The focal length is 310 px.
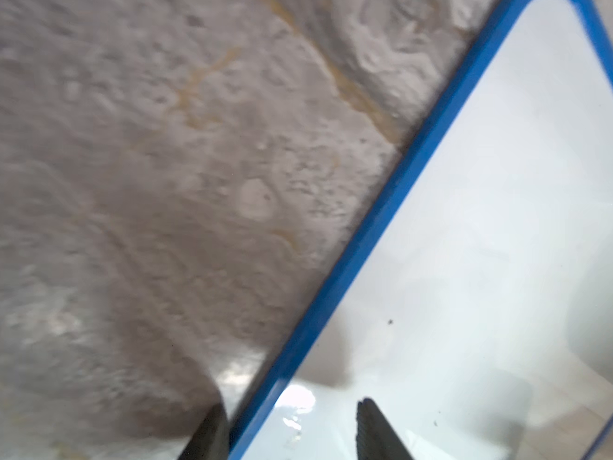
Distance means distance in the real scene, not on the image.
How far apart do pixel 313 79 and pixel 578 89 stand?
0.302 feet

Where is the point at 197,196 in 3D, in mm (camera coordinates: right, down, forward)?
(-26, -7, 72)

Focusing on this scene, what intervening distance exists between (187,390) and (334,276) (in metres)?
0.050

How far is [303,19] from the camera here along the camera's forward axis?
0.234ft

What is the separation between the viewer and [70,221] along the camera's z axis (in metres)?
0.064

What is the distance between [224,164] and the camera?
73mm

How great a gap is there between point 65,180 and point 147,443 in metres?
0.069

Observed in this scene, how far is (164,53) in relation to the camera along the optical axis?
6.3cm

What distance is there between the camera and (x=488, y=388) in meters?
0.132

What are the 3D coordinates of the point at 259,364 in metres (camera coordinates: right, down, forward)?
(-0.014, 0.037, 0.090)

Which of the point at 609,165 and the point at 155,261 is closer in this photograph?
the point at 155,261

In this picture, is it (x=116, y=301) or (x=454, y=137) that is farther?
(x=454, y=137)

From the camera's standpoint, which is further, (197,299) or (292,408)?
(292,408)

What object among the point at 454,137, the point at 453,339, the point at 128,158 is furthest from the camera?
the point at 453,339

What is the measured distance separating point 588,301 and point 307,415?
0.131 metres

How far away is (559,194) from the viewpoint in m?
0.115

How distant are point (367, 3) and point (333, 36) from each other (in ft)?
0.036

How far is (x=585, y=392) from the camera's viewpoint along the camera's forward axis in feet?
0.543

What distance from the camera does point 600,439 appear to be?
188 millimetres

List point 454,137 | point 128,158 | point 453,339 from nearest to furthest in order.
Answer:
1. point 128,158
2. point 454,137
3. point 453,339

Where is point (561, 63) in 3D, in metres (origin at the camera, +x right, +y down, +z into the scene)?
(0.078, -0.048, 0.100)

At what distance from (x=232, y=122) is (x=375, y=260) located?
55 mm

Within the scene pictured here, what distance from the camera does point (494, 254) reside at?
0.365 ft
